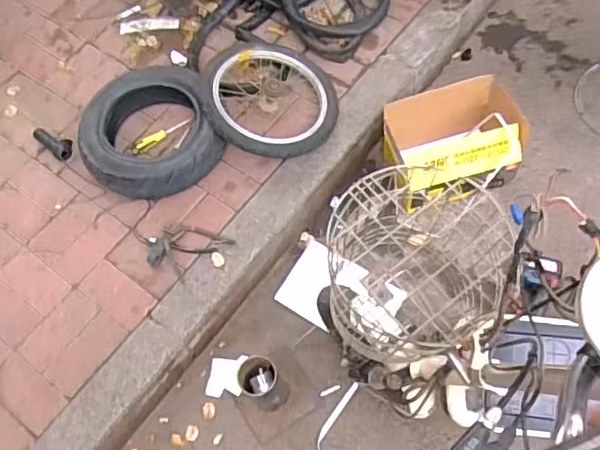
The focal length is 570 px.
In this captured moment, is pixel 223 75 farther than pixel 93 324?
Yes

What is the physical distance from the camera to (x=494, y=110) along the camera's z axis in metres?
1.521

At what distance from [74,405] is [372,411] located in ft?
2.254

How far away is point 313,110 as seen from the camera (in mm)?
1617

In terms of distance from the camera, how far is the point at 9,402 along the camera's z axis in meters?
1.328

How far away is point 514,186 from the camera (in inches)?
62.55

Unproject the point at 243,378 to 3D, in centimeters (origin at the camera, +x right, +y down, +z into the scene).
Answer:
(-12.6, 34.2, 128.0)

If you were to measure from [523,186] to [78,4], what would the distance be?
1496mm

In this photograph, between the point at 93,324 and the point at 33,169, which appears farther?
the point at 33,169

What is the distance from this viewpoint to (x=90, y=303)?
1.417 metres

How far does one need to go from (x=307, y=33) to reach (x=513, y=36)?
27.44 inches

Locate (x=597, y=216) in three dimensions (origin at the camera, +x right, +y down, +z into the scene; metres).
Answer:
(0.796, -0.023, 1.520)

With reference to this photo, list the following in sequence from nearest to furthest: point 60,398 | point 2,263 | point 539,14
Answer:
point 60,398 → point 2,263 → point 539,14

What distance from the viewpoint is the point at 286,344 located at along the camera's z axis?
1461 mm

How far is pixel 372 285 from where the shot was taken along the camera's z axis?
98.0 cm

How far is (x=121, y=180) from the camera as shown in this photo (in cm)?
144.5

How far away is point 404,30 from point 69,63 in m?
1.012

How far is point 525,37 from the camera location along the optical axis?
1841 millimetres

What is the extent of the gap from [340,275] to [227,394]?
1.933 ft

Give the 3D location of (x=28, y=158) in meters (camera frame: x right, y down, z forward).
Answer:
(-0.757, -0.186, 1.616)

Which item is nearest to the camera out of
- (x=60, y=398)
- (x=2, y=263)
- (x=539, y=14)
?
(x=60, y=398)

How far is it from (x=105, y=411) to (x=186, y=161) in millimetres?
625

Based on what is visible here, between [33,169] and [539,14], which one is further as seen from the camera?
[539,14]
